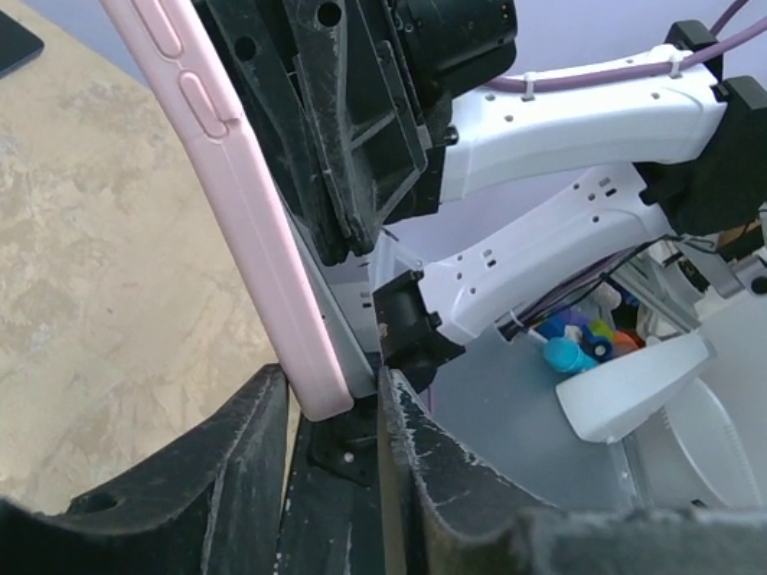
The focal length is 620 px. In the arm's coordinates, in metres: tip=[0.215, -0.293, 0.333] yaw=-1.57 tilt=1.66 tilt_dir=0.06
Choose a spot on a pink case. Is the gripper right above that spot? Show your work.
Pink case: at (186, 49)
Where the gripper would land: (330, 379)
Gap right in the picture ~ -0.063 m
Gap up in the picture ~ 0.001 m
Picture right, in the arm's axes = (cos(yaw), sin(yaw)) = (cos(-1.57), sin(-1.57)) = (0.001, -1.000)
Picture up, in the arm's axes = (-sin(yaw), cos(yaw)) = (1.000, 0.001)
Move = gap right * picture right + gap up * picture up = -0.063 * (0.001, -1.000) + 0.001 * (1.000, 0.001) = (0.001, 0.063) m
Target = tip + move = (0.215, -0.293) + (0.001, 0.063) = (0.216, -0.230) m
Length of the move = sqrt(0.001**2 + 0.063**2) = 0.063 m
Lined up (within 0.02 m)? 0.063 >= 0.02, so no
